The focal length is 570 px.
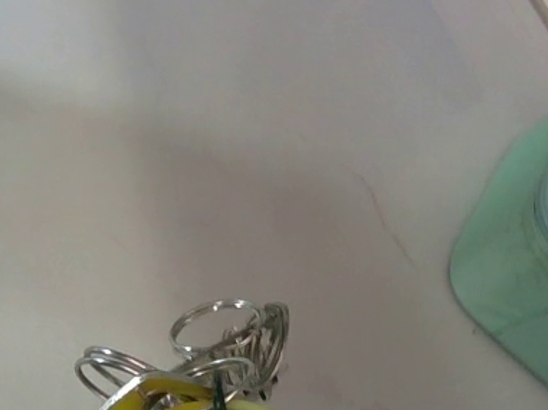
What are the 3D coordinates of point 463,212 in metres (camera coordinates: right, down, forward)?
(0.137, 0.006, 0.429)

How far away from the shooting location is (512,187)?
0.387 m

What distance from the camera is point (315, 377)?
0.318 m

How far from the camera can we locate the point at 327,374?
0.321m

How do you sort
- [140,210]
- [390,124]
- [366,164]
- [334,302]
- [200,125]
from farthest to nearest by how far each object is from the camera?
[390,124] > [366,164] > [200,125] > [334,302] > [140,210]

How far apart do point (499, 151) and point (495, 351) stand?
0.177m

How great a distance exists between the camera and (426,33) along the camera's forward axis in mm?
523

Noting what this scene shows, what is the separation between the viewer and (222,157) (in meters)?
0.367

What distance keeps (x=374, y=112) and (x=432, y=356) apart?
0.187 metres

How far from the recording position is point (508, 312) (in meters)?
0.358

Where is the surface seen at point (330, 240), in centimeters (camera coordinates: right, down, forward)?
(3.5, 2.3, 36.8)

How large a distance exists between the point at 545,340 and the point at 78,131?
308 mm

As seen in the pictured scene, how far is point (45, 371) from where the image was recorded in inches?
10.29

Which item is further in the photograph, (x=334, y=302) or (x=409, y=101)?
(x=409, y=101)

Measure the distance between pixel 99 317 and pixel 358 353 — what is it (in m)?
0.152

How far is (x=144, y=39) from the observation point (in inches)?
15.36

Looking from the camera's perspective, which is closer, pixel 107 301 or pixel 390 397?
pixel 107 301

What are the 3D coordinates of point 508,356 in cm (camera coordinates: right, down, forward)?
(15.1, 9.8, 37.9)

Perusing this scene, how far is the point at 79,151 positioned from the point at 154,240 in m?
0.071

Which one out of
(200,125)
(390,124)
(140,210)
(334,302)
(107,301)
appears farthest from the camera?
(390,124)

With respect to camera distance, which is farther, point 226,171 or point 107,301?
point 226,171

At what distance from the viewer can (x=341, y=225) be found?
378 mm

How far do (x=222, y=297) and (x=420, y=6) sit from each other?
0.362 m
